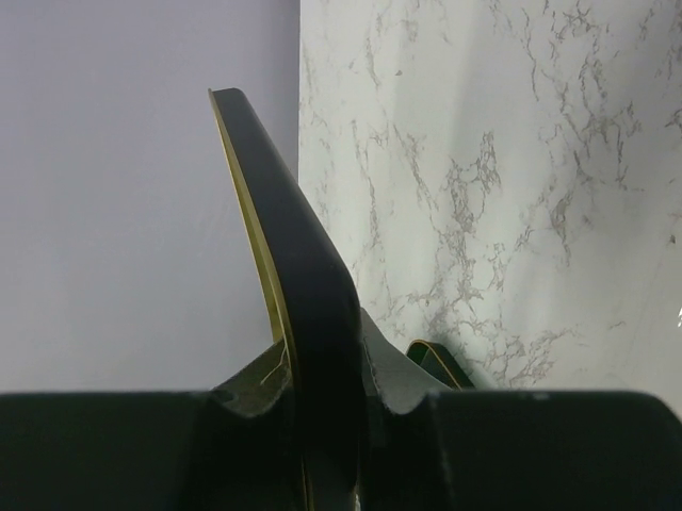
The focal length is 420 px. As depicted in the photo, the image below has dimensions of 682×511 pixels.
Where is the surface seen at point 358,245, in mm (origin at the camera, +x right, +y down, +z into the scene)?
(27, -15, 583)

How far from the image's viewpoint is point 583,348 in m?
0.299

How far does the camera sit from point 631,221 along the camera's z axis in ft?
0.852

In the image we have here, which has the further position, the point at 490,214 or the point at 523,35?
the point at 490,214

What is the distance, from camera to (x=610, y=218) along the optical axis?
0.271 meters

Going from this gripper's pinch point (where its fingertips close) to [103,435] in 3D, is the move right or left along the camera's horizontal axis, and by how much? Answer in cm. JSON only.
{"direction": "left", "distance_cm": 1.6}

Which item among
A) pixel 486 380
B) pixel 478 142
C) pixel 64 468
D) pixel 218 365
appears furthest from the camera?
pixel 218 365

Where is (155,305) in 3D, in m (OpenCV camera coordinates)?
(-0.343, 0.091, 0.774)

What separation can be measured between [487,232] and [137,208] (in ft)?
1.900

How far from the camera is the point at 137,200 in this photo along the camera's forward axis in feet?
2.282

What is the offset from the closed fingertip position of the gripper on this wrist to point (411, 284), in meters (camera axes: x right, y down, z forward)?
(0.086, 0.012, 0.332)

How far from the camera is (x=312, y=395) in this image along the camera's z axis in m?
0.089

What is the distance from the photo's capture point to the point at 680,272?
0.239 meters

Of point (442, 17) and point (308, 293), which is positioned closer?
point (308, 293)

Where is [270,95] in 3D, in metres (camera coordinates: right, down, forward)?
(-0.121, -0.285, 0.733)

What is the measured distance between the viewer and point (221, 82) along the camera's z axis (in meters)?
0.689

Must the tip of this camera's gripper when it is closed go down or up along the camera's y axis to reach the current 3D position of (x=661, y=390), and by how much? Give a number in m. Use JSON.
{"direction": "down", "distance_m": 0.062}

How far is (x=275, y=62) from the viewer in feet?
2.351

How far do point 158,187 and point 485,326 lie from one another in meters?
0.574

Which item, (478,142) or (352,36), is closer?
(478,142)

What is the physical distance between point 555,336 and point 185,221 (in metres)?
0.627

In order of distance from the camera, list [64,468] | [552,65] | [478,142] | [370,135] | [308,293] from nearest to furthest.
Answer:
[64,468], [308,293], [552,65], [478,142], [370,135]

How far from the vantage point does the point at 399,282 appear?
503 millimetres

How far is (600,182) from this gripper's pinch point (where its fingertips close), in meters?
0.226

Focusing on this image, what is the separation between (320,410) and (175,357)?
32.55 inches

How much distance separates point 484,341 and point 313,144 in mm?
424

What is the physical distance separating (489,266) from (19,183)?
26.19 inches
